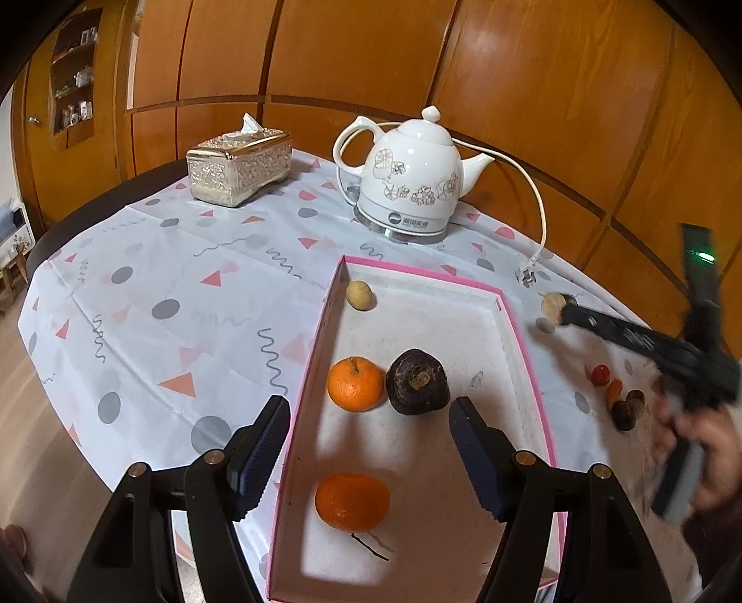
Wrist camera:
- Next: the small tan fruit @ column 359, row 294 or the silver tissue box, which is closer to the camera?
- It looks like the small tan fruit is nearer.
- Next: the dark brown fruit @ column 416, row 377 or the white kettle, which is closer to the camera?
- It looks like the dark brown fruit is nearer.
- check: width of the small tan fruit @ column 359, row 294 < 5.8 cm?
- yes
